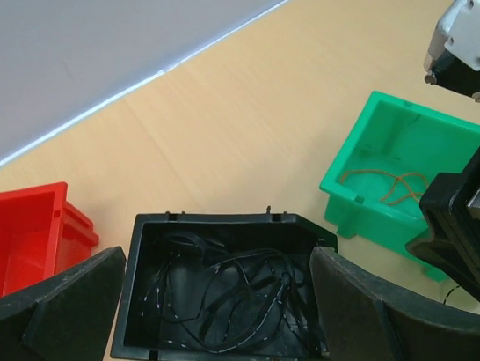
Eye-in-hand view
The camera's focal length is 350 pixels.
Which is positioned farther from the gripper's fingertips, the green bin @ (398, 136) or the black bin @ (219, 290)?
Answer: The green bin.
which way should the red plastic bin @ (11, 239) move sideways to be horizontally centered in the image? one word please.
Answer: Right.
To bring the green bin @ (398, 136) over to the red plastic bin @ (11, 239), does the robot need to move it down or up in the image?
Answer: Down.
